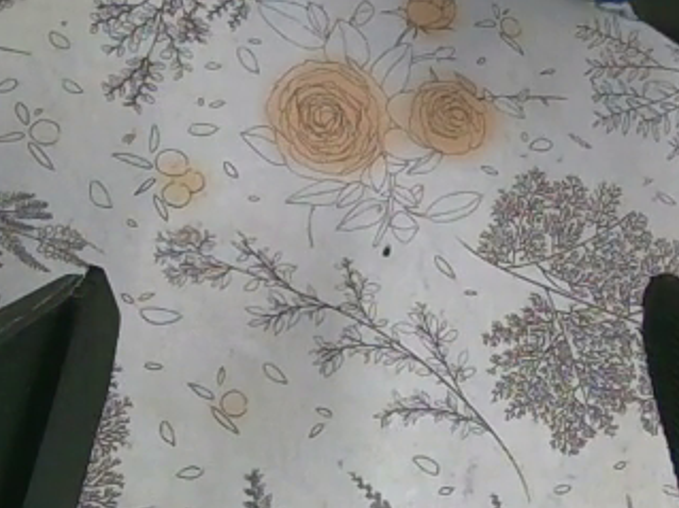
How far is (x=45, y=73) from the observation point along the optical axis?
0.883 ft

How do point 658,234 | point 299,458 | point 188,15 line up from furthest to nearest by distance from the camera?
point 658,234
point 188,15
point 299,458

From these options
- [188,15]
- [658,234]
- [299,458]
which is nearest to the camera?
[299,458]

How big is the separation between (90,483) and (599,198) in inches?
7.13

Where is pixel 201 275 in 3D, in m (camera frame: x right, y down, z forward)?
(-0.039, 0.006, 0.267)

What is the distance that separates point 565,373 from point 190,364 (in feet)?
0.379

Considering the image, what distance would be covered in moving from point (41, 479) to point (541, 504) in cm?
18.9

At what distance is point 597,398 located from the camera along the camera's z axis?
0.948 feet

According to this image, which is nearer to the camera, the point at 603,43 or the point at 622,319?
the point at 622,319

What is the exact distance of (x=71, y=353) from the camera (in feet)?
0.430

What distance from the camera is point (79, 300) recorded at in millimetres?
134

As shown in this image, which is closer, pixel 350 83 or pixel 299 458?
pixel 299 458

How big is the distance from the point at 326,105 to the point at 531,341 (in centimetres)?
9.8

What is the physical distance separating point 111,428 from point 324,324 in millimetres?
65

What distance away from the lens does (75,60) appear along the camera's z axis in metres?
0.272

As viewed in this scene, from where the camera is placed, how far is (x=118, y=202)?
0.266 m

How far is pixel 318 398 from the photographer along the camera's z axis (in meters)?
0.268

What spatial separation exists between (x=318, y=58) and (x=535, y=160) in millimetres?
80

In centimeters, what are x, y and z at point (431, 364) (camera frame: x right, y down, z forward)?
(2.8, 3.3, 27.8)

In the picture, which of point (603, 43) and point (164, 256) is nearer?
point (164, 256)

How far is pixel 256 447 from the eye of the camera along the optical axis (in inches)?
10.25

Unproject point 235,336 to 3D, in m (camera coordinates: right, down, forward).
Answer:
(-0.029, 0.023, 0.266)

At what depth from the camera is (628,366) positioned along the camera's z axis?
0.966ft
